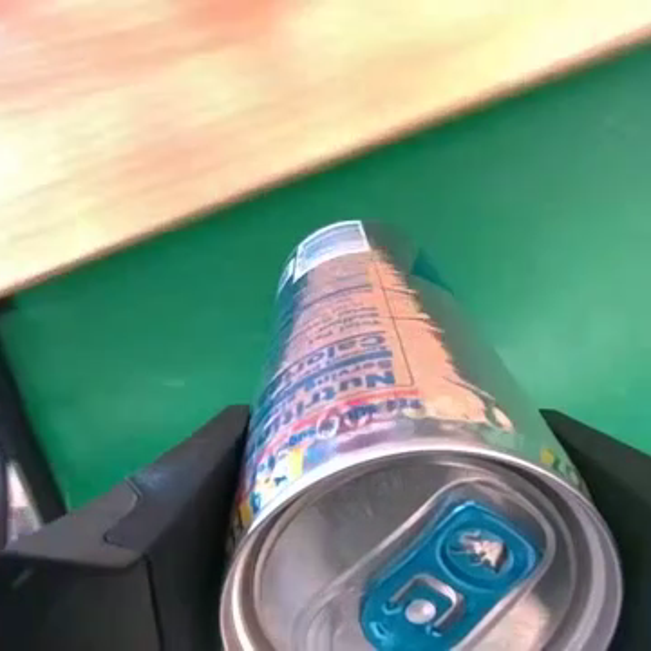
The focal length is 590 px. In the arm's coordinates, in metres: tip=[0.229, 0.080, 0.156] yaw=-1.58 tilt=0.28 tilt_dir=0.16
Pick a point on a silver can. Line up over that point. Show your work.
Silver can: pixel (427, 543)
Spot straight below the gripper: (395, 434)
Error right in the picture ~ 0.002 m
Error up in the picture ~ -0.004 m
Picture right, in the arm's axes = (cos(yaw), sin(yaw)) = (cos(-1.58), sin(-1.58)) = (-0.009, -1.000)
Picture up, in the arm's axes = (-sin(yaw), cos(yaw)) = (1.000, -0.009)
Move = error right * picture right + error up * picture up = 0.002 * (-0.009, -1.000) + (-0.004) * (1.000, -0.009) = (-0.004, -0.002) m
New position = tip + move = (0.229, 0.080) + (-0.004, -0.002) = (0.225, 0.078) m
Length of the move = sqrt((-0.004)**2 + (-0.002)**2) = 0.004 m
Lined up already (within 0.02 m)? 0.004 < 0.02, so yes
